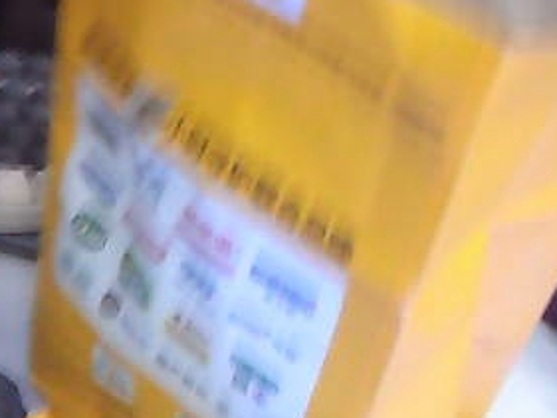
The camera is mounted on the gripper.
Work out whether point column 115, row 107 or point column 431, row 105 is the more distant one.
point column 115, row 107
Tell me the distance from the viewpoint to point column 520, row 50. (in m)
0.19 metres
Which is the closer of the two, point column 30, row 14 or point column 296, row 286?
point column 296, row 286
